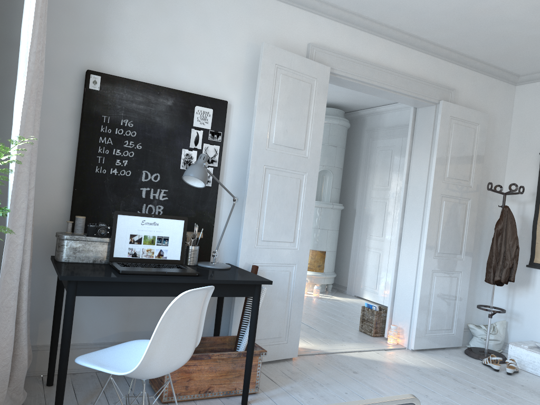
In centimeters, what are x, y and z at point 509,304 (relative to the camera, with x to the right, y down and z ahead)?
(244, 95, 477)

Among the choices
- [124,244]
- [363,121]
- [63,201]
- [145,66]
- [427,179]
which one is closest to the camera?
[124,244]

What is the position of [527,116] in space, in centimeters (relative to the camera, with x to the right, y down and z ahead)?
(264, -97, 479)

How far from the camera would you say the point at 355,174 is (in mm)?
7271

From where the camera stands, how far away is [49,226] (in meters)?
2.89

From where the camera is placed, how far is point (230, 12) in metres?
3.36

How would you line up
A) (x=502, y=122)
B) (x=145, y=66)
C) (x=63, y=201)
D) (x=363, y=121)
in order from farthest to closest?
(x=363, y=121)
(x=502, y=122)
(x=145, y=66)
(x=63, y=201)

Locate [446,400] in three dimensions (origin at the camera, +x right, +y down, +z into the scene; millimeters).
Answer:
(1225, 1312, 3239)

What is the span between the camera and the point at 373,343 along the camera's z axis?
444 cm

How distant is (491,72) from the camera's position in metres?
4.66

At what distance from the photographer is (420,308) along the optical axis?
4351 millimetres

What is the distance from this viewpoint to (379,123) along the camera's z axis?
6889 mm

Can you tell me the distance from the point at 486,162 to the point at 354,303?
8.59 feet

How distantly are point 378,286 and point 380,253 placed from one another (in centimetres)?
45

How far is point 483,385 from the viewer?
3.64 meters

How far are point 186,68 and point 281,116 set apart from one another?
29.6 inches

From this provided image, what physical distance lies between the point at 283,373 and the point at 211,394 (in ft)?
2.43

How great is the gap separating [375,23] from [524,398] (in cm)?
313

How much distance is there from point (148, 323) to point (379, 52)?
2905 mm

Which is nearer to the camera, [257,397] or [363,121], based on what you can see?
[257,397]

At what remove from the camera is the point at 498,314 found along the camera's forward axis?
16.0ft

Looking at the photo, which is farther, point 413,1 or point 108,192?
point 413,1

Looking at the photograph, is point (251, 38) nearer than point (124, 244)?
No
